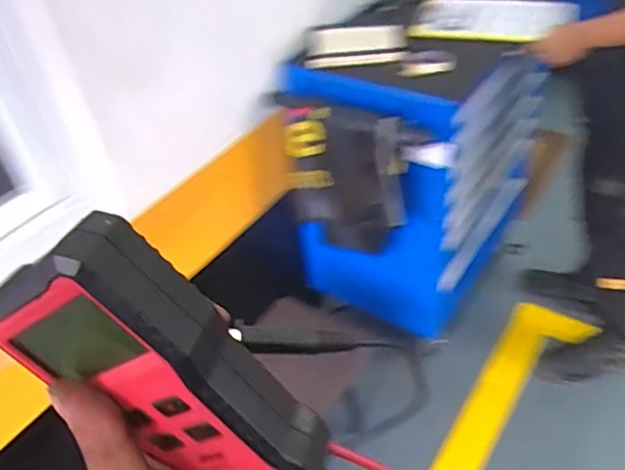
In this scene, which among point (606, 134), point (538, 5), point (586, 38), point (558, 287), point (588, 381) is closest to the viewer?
point (586, 38)

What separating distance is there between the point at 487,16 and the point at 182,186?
0.857 meters

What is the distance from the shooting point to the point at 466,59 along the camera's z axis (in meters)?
1.274

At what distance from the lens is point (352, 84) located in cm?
131.4

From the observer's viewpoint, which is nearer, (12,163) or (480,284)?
(12,163)

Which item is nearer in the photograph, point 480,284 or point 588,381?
point 588,381

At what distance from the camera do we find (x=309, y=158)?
1361 mm

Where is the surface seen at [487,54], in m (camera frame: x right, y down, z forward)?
(0.395, -0.408, 1.278)

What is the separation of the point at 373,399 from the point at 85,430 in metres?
1.758

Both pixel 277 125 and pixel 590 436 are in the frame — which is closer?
pixel 277 125

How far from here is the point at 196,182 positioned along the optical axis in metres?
1.276

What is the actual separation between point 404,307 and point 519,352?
0.430m

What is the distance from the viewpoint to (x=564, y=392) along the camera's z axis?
5.809 feet

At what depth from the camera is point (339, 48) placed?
55.10 inches

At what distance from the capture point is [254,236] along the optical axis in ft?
5.070

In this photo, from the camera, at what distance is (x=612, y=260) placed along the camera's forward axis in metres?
1.770

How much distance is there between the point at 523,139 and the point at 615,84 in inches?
12.19

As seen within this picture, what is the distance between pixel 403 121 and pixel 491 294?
1.116 metres

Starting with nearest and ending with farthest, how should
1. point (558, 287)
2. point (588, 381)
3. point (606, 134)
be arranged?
point (606, 134) → point (588, 381) → point (558, 287)

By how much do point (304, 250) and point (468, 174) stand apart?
506 millimetres

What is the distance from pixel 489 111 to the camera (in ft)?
4.266

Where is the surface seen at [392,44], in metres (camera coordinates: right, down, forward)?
(0.195, -0.465, 1.372)

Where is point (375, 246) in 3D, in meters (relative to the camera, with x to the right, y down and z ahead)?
(0.170, 0.032, 1.507)
